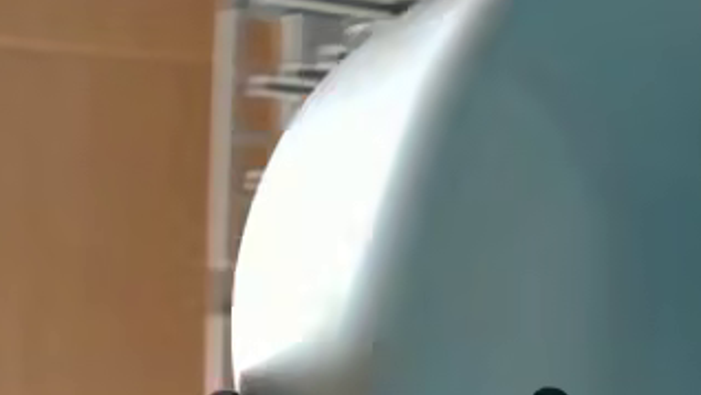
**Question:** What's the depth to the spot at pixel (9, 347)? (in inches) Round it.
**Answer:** about 23 in

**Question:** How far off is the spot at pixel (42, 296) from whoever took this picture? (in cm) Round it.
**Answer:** about 59 cm

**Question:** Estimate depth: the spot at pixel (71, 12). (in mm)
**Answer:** about 587 mm

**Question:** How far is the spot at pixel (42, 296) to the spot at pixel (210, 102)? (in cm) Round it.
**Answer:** about 21 cm

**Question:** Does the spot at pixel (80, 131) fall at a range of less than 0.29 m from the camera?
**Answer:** no

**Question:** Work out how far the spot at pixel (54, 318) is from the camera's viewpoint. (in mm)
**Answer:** about 594 mm

